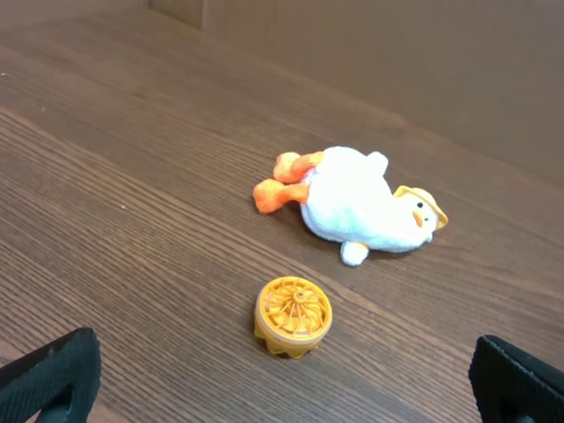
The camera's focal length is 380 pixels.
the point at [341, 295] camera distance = 12 inches
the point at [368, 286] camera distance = 12 inches
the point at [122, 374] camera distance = 9 inches
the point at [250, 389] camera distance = 9 inches
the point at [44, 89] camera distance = 16 inches
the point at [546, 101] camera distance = 20 inches
